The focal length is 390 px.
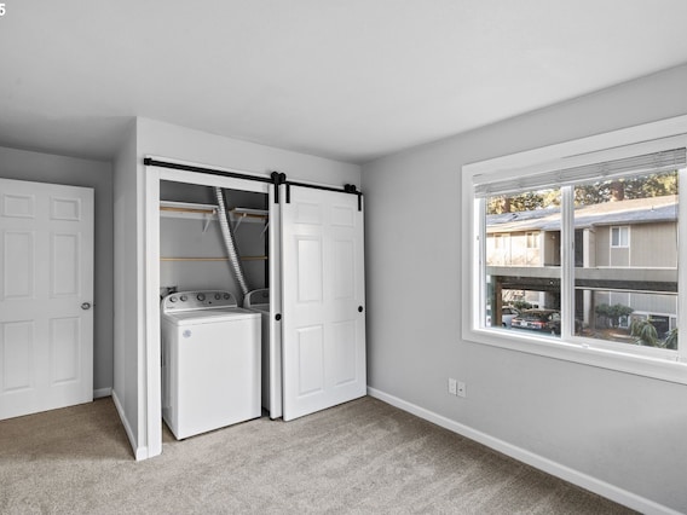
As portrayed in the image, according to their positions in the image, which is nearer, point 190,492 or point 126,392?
point 190,492

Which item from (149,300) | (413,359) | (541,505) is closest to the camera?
(541,505)

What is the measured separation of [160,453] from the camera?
2680 mm

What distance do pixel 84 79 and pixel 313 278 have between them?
7.00ft

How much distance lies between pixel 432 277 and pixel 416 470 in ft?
4.73

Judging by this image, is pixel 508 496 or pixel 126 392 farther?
pixel 126 392

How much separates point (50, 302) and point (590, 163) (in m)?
4.38

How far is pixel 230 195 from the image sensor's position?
172 inches

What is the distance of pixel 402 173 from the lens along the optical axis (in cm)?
351

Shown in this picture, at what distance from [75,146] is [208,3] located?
261 centimetres

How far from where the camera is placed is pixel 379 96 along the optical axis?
2.33 m

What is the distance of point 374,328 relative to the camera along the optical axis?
3.87m

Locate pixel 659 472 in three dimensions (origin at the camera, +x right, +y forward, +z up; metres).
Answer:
(1.64, 2.06, -1.11)

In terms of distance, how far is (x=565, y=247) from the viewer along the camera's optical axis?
8.46 ft

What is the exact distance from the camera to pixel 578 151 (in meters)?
2.37

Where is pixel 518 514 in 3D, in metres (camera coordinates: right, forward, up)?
(0.93, 2.10, -1.37)

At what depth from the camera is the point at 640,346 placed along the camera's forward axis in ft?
7.38

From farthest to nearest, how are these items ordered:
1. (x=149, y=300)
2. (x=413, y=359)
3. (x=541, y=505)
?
(x=413, y=359), (x=149, y=300), (x=541, y=505)

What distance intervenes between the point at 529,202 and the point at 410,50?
4.98 feet

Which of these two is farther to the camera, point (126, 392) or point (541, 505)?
point (126, 392)

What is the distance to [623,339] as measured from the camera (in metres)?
2.33

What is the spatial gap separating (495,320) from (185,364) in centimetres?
237

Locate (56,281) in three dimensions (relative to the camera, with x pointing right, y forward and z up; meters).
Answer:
(-2.61, 3.52, -0.21)
